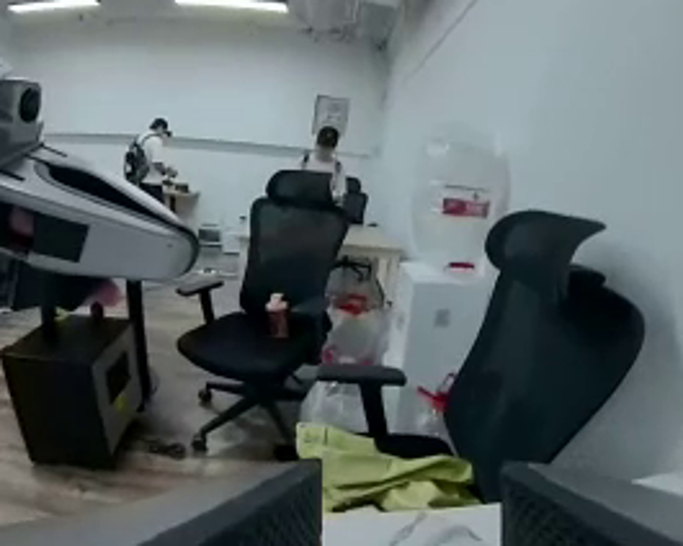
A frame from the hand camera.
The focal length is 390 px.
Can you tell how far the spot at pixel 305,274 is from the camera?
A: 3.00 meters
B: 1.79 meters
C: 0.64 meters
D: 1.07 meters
B
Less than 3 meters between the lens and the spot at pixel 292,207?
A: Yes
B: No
A
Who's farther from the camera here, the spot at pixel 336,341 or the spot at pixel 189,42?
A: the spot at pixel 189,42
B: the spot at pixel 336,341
A
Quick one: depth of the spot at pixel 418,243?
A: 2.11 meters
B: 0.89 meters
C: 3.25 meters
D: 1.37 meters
D
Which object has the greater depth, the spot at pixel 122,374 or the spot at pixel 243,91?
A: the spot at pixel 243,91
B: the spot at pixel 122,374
A
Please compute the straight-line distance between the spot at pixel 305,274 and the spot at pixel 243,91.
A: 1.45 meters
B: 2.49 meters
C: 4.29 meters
C
